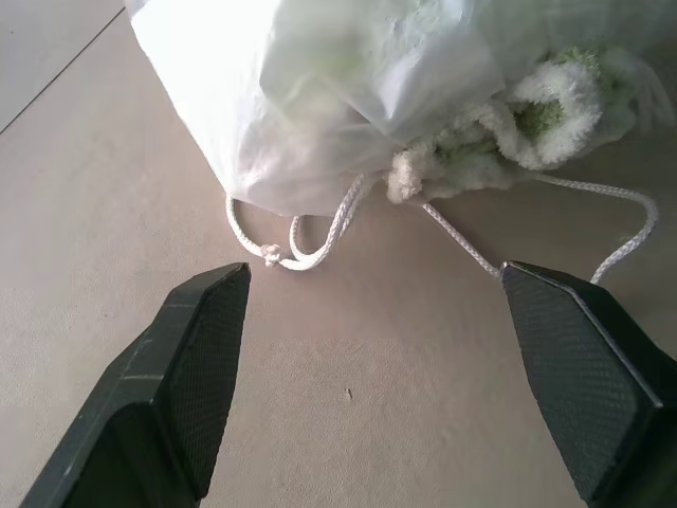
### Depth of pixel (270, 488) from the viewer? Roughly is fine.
around 13 cm

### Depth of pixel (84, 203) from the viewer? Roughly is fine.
around 17 cm

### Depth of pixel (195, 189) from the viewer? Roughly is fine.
around 17 cm

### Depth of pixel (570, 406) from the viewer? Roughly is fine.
around 7 cm

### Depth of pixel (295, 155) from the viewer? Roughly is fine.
around 11 cm

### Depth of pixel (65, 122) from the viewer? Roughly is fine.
around 19 cm

